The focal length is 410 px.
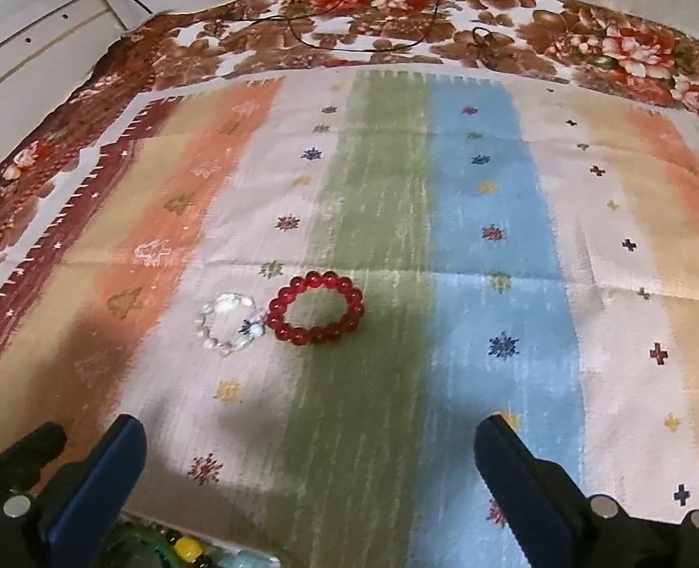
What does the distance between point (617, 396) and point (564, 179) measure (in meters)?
0.247

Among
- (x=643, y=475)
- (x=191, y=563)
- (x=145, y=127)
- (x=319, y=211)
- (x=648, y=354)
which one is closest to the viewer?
(x=191, y=563)

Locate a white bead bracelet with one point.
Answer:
(227, 302)

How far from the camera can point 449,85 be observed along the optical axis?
1.784 ft

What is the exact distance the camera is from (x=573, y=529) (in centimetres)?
6.0

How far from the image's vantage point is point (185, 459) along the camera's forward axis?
241mm

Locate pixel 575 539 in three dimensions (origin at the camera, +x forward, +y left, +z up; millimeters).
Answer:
(58, -45, -47)

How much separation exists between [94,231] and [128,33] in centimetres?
81.0

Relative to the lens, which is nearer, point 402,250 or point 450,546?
point 450,546

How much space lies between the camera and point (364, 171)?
426 millimetres

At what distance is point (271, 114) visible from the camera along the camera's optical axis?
53.1 centimetres

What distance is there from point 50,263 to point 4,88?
65.0 cm

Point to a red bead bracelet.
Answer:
(277, 310)

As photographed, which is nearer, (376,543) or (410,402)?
(376,543)

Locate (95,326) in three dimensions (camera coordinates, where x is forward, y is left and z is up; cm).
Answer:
(32.2, 23.2, -3.6)

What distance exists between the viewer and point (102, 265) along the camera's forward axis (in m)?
0.373

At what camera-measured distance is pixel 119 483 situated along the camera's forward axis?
8.0cm

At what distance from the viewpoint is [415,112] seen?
497 mm

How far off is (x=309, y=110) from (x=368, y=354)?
0.379m
